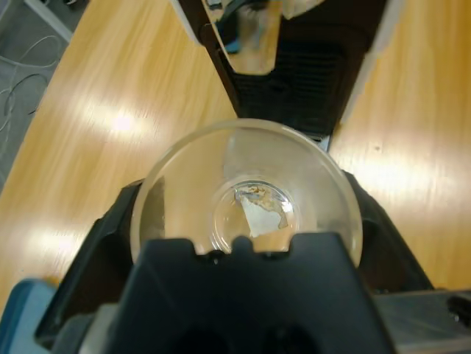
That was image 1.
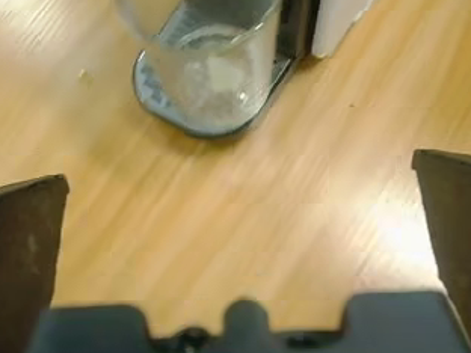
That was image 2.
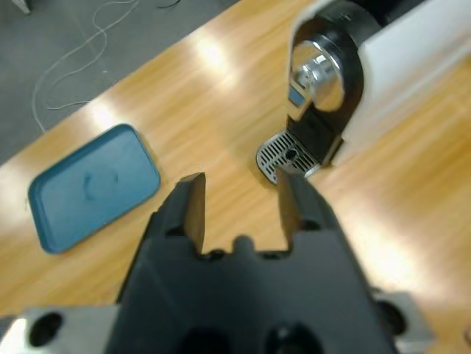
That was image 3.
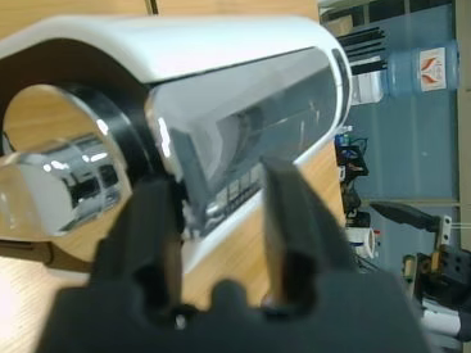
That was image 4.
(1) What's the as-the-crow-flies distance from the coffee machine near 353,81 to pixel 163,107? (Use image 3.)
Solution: Around 14.0 in, point to point.
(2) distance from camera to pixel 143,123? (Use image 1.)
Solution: 10.4 in or so.
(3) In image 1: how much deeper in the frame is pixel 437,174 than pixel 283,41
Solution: Estimated 3.1 in.
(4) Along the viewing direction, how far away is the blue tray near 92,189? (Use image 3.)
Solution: It's 15.7 in away.
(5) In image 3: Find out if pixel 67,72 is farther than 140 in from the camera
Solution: No
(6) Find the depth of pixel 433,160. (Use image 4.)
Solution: Around 117.7 in.
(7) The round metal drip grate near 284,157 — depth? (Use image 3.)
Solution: 13.3 in from the camera.
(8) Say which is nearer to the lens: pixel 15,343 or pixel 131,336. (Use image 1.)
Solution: Pretty sure it's pixel 131,336.
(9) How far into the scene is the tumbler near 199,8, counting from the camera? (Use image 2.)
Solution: It's about 11.1 in away.
